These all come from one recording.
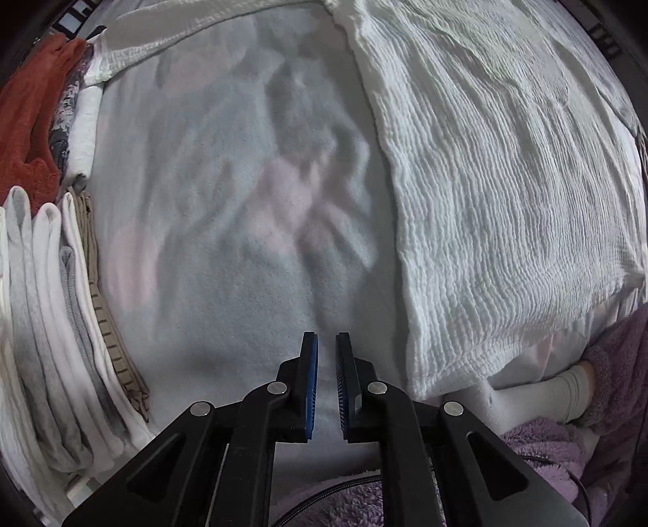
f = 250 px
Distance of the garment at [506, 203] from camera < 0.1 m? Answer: no
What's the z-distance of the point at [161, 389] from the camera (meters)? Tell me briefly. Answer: It's 0.181 m away.
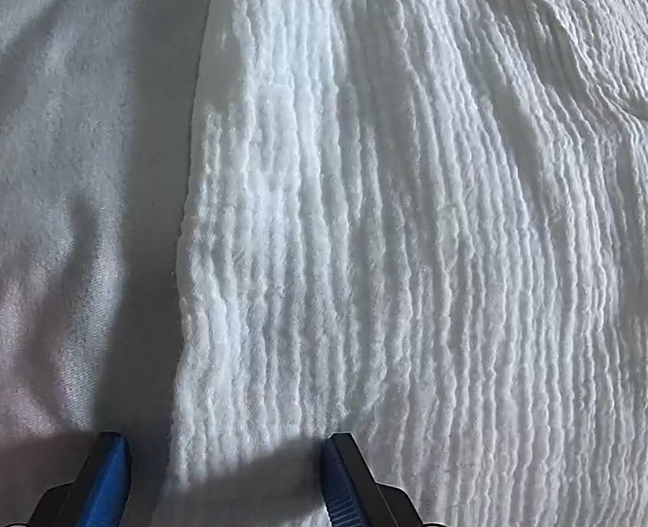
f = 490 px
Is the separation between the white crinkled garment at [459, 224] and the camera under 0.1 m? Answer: no
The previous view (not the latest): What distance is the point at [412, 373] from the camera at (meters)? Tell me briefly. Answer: It's about 0.171 m away.
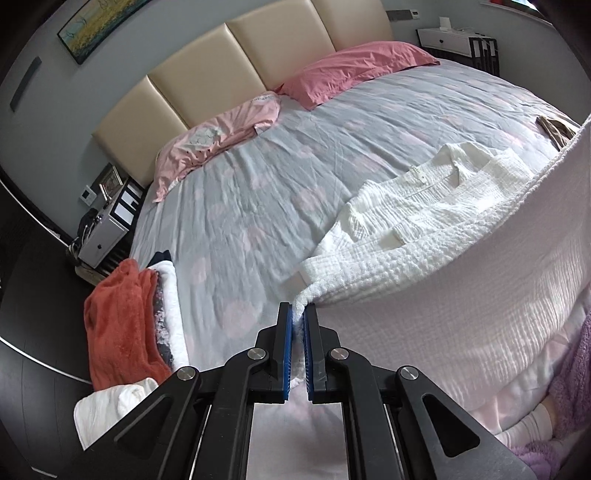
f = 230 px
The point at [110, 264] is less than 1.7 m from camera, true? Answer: yes
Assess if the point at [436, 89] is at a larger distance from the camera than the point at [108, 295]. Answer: yes
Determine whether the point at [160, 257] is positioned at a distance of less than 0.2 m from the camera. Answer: no
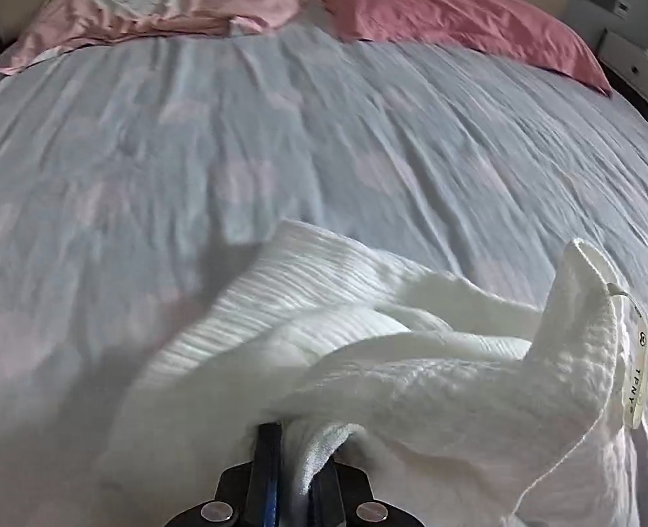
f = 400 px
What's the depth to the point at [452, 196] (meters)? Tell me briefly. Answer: I'd estimate 0.417 m.
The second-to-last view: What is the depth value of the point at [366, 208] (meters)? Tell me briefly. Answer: Roughly 0.373 m from the viewpoint.
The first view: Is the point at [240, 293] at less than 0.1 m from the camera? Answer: no
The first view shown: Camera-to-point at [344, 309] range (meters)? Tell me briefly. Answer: 0.172 m.
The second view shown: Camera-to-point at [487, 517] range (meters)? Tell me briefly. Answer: The camera is 0.122 m from the point at [487, 517].
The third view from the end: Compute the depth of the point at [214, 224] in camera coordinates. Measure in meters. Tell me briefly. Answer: Somewhere near 0.119 m.
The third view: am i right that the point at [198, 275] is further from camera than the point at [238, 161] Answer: no
